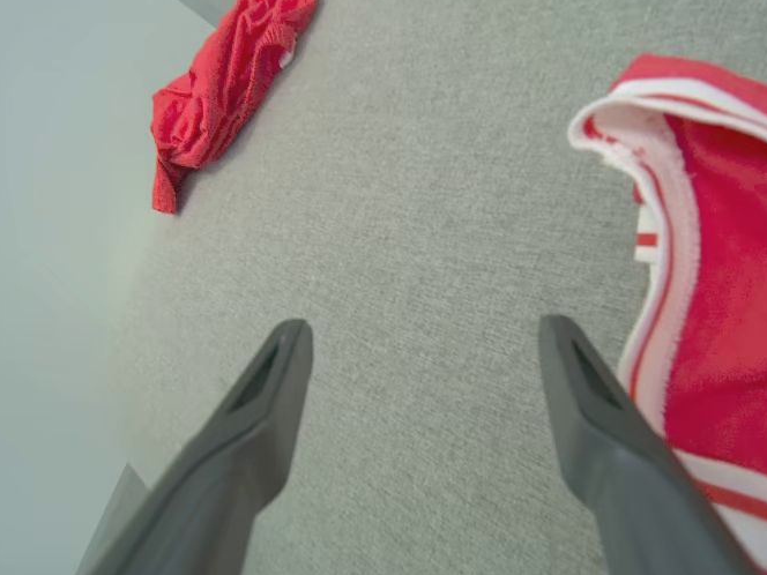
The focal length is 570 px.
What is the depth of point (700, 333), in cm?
12.9
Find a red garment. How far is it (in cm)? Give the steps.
Location: (205, 104)
Endpoints: (198, 52), (259, 102)
Size in pixels = √((259 - 198)² + (102 - 52)²) = 79 px
Actual size ≈ 5.5 cm
Distance = focal length × actual size / size in pixels = 570 × 5.5 / 79 = 39.7 cm
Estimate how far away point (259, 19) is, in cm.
44.2
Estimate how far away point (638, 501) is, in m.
0.07
